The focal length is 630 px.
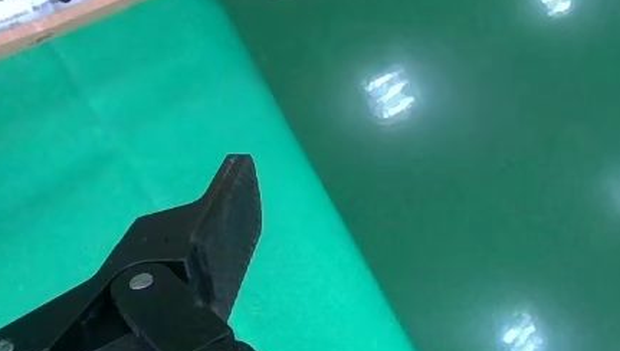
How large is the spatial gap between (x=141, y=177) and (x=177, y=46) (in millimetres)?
87

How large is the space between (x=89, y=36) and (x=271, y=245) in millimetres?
174

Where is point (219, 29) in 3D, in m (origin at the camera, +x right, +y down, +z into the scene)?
(-0.059, -0.098, 0.430)

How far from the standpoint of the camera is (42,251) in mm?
379

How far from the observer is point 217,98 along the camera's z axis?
0.433 m

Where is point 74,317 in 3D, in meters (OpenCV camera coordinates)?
(-0.035, 0.021, 0.102)

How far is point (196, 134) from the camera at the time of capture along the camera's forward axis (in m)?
0.425

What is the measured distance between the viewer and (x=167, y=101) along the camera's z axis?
416mm

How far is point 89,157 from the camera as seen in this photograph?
1.294 feet

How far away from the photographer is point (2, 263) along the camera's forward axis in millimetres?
371

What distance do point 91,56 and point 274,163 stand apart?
13.3 cm

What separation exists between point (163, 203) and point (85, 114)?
70 millimetres

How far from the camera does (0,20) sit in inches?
14.33

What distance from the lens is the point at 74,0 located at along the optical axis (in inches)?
15.01

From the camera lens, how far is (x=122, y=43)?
0.404 m

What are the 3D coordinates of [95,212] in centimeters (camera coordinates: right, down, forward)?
(-12.2, 2.1, 39.4)
